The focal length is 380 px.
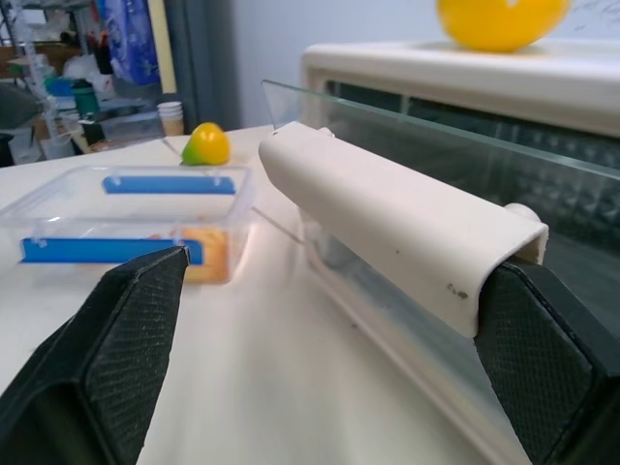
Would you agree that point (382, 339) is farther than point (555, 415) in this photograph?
Yes

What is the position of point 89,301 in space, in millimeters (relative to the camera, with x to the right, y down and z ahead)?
(-38, 12, 67)

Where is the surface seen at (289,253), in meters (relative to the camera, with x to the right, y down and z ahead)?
(-0.015, 0.021, 0.372)

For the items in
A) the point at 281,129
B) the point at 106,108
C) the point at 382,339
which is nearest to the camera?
the point at 281,129

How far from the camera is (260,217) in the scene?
44.3cm

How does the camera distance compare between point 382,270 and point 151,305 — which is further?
point 382,270

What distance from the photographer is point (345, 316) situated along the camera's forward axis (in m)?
0.286

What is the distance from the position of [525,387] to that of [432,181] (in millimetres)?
56

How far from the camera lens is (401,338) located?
222 mm

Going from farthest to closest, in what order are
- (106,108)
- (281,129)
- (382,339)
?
(106,108) > (382,339) > (281,129)

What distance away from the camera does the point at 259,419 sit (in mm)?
214

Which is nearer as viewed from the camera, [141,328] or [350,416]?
[141,328]

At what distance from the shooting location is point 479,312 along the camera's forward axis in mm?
82

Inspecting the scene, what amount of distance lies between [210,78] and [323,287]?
2.780 feet

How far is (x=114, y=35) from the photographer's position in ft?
3.506

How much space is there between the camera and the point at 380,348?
255mm

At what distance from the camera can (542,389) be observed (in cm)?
6.5

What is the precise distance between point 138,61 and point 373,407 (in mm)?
1130

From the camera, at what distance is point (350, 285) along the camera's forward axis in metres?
0.264

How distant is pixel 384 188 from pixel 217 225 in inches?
8.60

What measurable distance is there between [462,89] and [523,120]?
0.028 meters

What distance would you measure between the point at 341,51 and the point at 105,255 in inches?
9.25

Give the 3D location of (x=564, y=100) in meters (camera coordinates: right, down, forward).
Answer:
(0.088, -0.044, 0.128)
